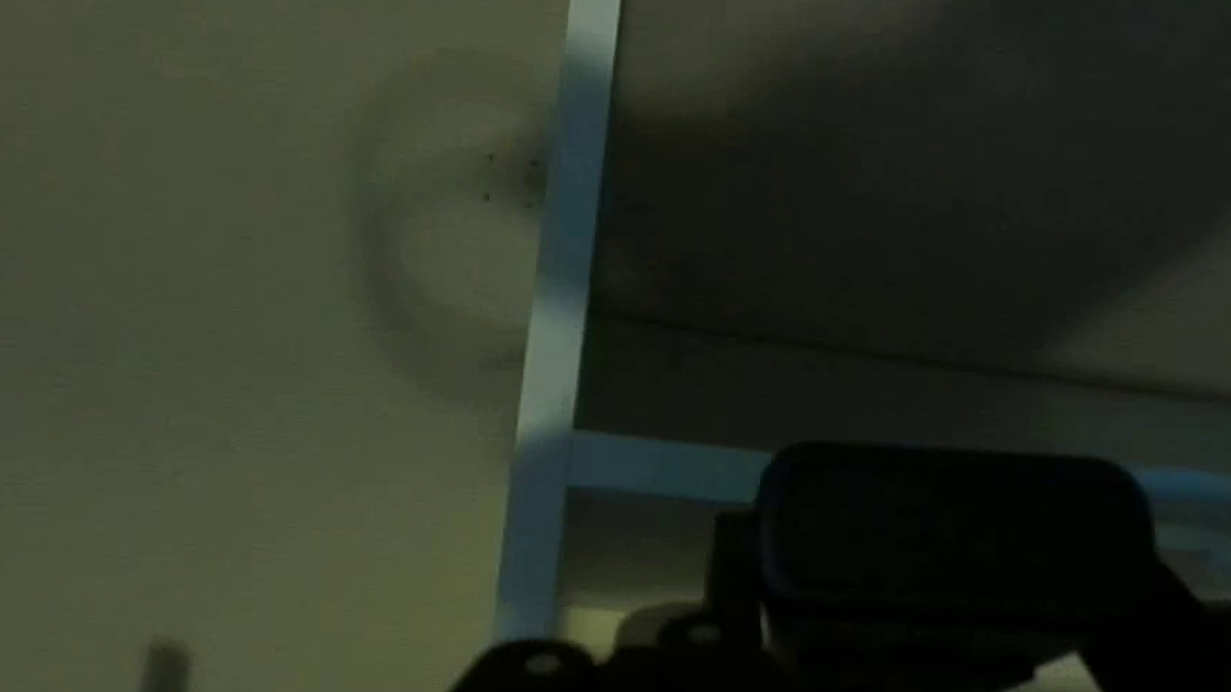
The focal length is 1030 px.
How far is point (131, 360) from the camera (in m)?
0.599
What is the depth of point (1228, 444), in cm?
73.8
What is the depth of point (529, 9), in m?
0.666
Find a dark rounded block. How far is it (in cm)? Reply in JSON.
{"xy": [952, 529], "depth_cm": 13.0}
